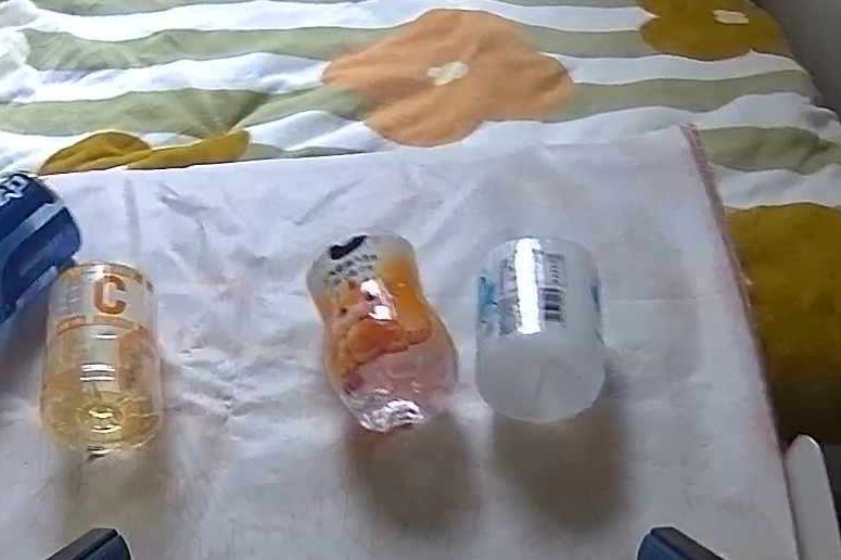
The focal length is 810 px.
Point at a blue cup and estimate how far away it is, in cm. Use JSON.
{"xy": [1, 255], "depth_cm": 41.3}
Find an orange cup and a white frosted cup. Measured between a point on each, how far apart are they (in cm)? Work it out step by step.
Orange cup: pixel (384, 329), depth ≈ 35.6 cm
White frosted cup: pixel (542, 329), depth ≈ 35.2 cm
Offset across the image ≈ 6.9 cm
Depth offset = 35.6 - 35.2 = 0.4 cm
Straight-line distance = √(offset across the image² + depth offset²) = √(6.9² + 0.4²) = 6.9 cm
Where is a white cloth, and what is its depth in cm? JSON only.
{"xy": [368, 526], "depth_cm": 35.9}
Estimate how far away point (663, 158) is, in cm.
50.6
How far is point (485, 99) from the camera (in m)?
0.86
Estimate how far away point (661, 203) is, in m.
0.48
